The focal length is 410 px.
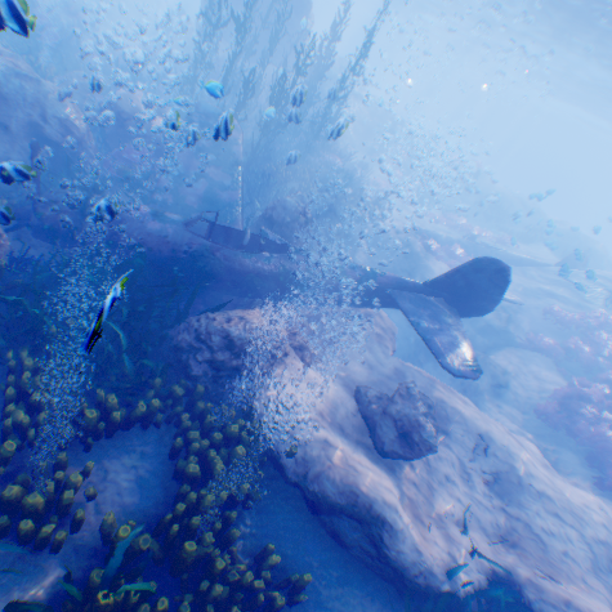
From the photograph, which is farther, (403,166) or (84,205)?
(403,166)

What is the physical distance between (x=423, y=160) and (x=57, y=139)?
29371 mm

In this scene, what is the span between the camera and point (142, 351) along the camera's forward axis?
7353 mm

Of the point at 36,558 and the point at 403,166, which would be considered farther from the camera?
the point at 403,166

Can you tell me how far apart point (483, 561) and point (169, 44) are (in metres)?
32.3

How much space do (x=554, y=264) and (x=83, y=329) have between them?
25.4 m

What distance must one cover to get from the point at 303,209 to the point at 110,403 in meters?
7.12

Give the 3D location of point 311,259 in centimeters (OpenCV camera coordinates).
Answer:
(8, -107, 931)

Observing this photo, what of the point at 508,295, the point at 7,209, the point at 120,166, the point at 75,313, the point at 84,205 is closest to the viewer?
the point at 7,209

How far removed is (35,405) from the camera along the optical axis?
17.6 feet

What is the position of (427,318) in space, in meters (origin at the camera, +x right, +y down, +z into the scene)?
(2.66, 0.26, 9.42)

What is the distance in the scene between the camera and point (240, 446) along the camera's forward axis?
616 centimetres

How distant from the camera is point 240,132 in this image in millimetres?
13249

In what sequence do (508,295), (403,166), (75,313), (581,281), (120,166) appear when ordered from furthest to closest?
(403,166) > (581,281) > (508,295) > (120,166) > (75,313)

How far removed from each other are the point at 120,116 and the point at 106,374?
9.33 m

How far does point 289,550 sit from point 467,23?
150 ft

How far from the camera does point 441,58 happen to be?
73893 millimetres

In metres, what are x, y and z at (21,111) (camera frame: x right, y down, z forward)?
(-7.27, -4.97, 9.78)

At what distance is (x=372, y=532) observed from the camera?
20.7 ft

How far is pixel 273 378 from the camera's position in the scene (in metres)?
7.62

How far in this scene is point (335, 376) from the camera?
874 centimetres

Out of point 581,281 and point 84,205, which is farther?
point 581,281

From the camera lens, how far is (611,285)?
23.3 metres
